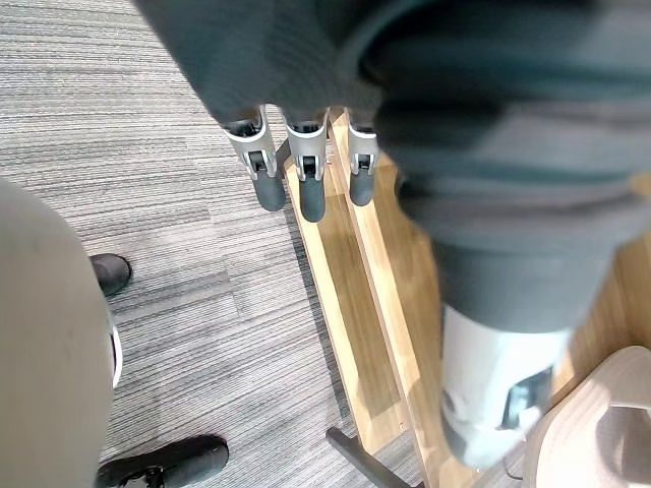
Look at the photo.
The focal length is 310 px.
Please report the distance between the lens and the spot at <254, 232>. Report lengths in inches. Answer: From the lens, the spot at <254, 232> is about 23.1 inches away.
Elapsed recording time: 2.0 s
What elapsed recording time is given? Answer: The elapsed recording time given is 2.0 s.
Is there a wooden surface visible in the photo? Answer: Yes, there is.
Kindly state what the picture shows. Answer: The picture shows a dark and silver robotic hand in front of wooden furniture that stands on a grey streaked floor.
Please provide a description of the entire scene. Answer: Dark, blurred parts of a robotic hand, with metallic joints and dark rounded fingertips, fill much of the upper and right side of the view. Behind them are light brown wooden surfaces and a floor with a grey streaked pattern. A pale rounded object stands at the left edge, and another pale object with an opening lies in the lower right corner.
